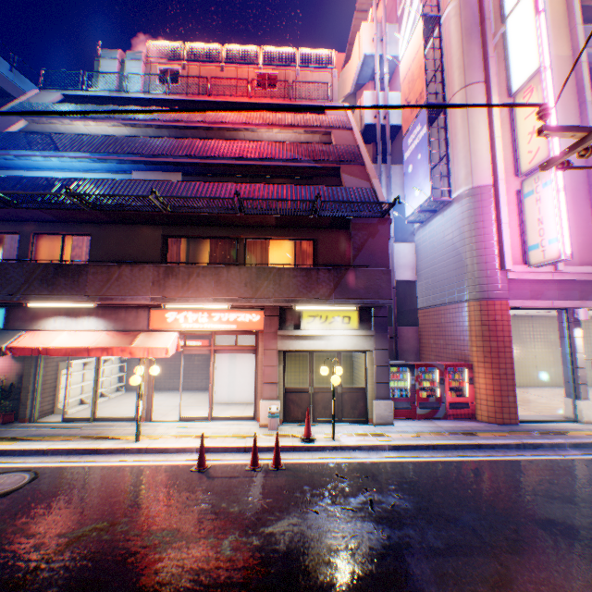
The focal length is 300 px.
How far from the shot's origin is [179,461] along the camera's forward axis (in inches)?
311

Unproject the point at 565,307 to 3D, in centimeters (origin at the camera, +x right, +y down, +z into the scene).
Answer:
(1041, 45, 1143)

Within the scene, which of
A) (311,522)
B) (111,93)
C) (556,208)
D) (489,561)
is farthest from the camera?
(111,93)

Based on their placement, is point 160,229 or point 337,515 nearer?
point 337,515

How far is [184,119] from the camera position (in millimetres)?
15102

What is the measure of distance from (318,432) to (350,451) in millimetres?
1359

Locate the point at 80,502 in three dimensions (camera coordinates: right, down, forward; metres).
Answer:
(-4.33, 4.16, 5.96)

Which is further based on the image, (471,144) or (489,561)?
(471,144)

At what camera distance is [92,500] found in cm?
602

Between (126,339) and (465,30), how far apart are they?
730 inches

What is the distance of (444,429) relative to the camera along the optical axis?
9.98 m

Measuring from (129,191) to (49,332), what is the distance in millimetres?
5661

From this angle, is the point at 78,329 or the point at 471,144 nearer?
the point at 78,329

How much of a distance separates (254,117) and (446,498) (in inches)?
689

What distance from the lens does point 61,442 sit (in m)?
8.60

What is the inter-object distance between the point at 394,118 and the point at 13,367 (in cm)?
2175

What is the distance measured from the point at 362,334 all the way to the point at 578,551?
22.5ft

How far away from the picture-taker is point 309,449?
855 centimetres

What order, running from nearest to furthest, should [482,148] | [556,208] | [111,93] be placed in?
[556,208], [482,148], [111,93]

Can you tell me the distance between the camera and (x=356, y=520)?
17.9ft

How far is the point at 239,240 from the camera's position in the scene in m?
11.5

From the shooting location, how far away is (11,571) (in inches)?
167

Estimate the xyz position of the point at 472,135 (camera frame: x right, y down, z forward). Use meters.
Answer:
(7.20, -6.56, 12.10)
